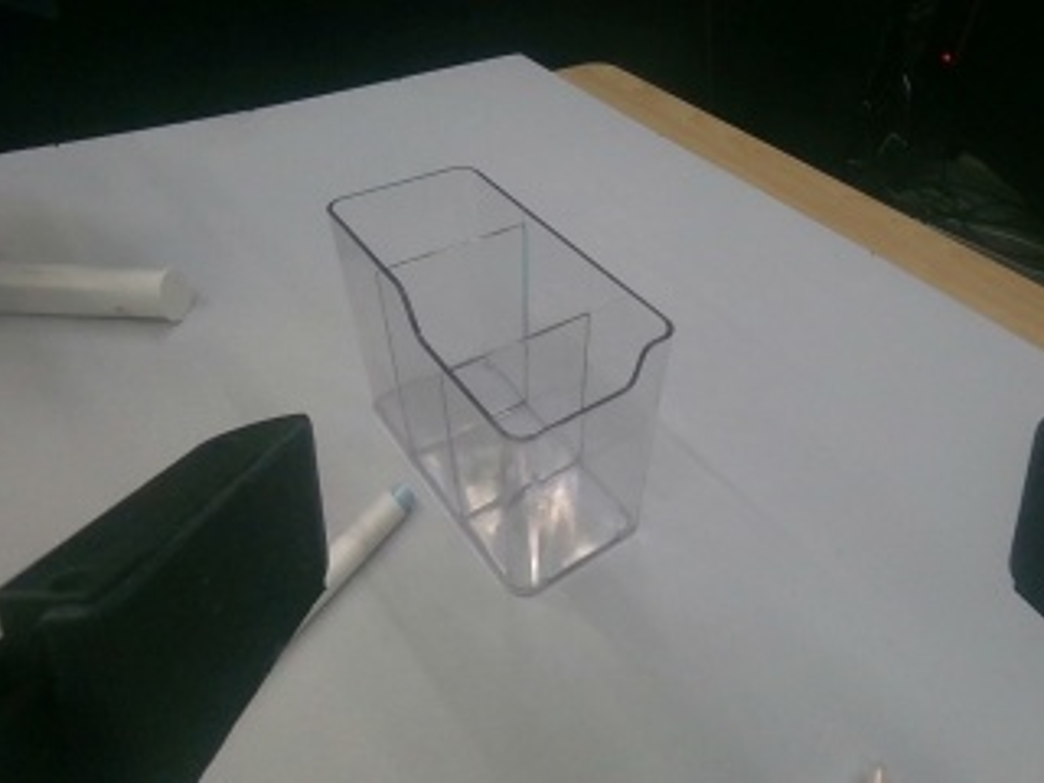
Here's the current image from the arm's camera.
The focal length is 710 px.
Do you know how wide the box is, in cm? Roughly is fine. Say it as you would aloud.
sixteen centimetres
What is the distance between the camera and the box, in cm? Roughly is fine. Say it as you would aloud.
twenty-five centimetres
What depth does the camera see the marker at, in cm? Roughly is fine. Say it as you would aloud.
thirty-five centimetres
